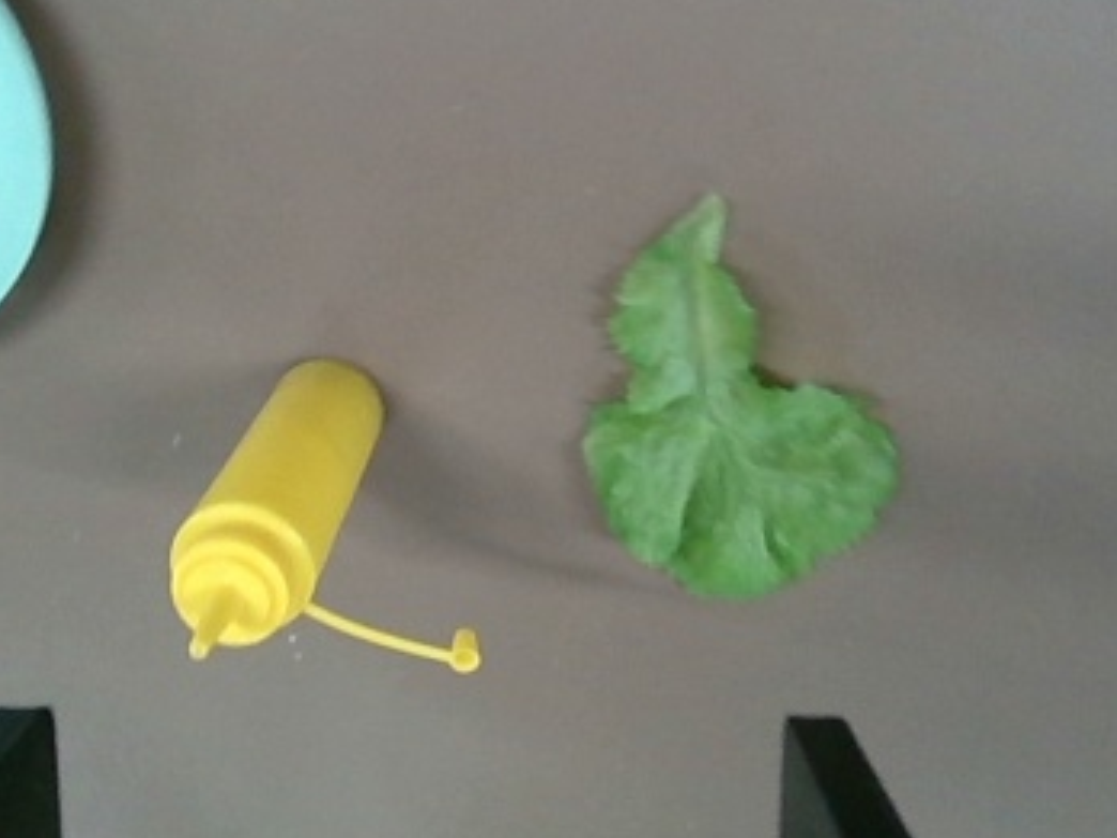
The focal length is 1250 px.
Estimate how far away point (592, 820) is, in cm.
58.1
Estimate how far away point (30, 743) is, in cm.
14.2
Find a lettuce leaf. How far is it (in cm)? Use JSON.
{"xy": [733, 447], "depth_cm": 50.1}
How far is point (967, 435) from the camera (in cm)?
50.1
